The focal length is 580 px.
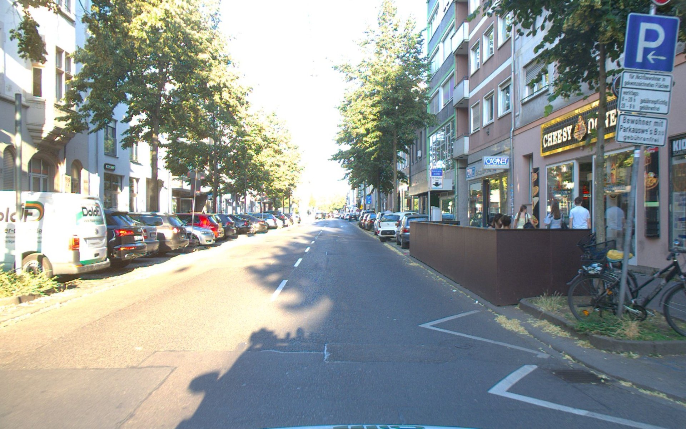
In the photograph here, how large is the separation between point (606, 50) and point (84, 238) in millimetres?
10547

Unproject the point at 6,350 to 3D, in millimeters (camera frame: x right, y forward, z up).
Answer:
(-3951, 6657, -1532)

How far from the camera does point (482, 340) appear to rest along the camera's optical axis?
23.2 feet

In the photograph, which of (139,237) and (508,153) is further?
(508,153)

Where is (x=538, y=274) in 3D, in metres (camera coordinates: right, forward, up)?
(3.21, 9.78, -1.02)

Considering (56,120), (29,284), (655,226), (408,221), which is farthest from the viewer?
(408,221)

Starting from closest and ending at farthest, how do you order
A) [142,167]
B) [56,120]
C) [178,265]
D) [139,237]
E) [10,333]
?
[10,333] < [139,237] < [178,265] < [56,120] < [142,167]

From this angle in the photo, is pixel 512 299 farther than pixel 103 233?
No

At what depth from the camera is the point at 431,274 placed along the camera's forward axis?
48.3 ft

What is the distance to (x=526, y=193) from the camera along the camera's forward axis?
21.7m

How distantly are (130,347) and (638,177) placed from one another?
38.6 ft

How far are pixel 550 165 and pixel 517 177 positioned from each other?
3.20m

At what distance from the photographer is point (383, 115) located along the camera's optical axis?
33.2m

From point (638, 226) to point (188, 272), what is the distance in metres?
11.1

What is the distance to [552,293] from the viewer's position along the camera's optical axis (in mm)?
9434

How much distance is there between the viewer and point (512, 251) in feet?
32.1

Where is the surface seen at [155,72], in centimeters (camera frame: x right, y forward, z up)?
(-738, 2205, 504)

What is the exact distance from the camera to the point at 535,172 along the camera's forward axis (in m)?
20.1

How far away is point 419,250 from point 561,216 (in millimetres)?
4960

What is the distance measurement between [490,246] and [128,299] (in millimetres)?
6583

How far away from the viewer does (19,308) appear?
9.47 m

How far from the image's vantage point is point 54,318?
8713mm

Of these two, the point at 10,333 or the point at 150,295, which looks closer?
the point at 10,333
